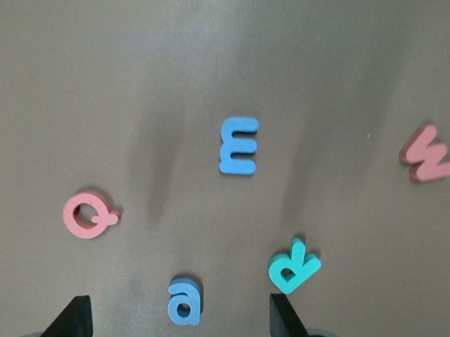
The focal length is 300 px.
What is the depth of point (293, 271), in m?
0.209
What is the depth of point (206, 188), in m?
0.210
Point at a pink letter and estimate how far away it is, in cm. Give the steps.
Location: (426, 154)
Edge pixels: (413, 135), (437, 179)
Span in pixels = √((437 - 413)² + (179 - 135)²) = 50 px
Actual span ≈ 3.3 cm
Distance from the camera = focal length · actual span / span in pixels = 300 · 3.3 / 50 = 19.8 cm
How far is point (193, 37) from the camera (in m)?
0.195
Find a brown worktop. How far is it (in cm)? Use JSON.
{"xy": [42, 86], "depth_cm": 20.4}
